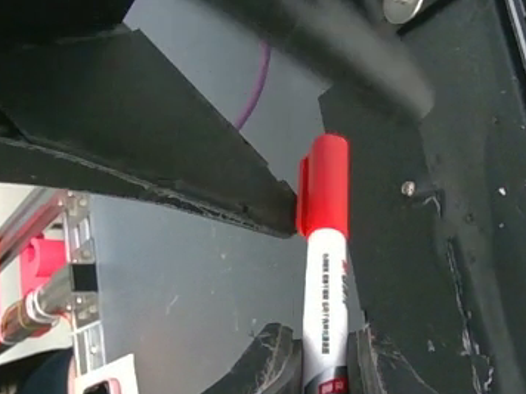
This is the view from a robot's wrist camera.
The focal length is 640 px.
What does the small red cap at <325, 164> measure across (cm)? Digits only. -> 1.4
